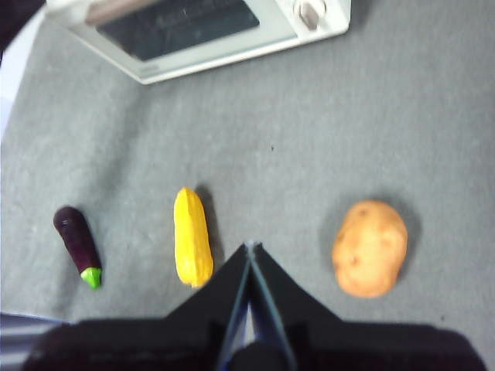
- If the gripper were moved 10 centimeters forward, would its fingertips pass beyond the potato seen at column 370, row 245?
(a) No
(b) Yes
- (a) No
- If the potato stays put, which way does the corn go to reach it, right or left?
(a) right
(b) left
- (a) right
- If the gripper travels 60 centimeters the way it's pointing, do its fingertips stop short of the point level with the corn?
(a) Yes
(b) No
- (b) No
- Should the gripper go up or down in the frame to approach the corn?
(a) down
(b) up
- (a) down
